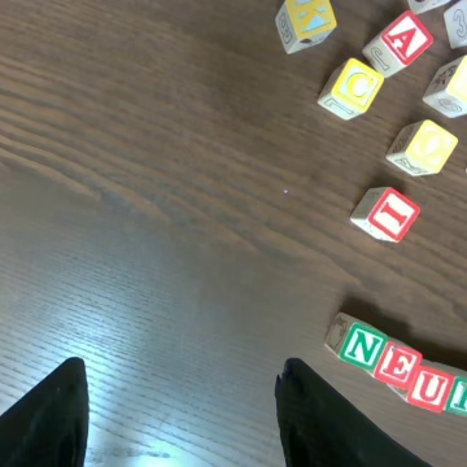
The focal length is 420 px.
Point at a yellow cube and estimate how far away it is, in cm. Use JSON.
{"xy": [426, 143], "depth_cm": 30.3}
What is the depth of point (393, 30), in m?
0.296
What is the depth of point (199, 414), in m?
0.344
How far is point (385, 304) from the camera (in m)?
0.341
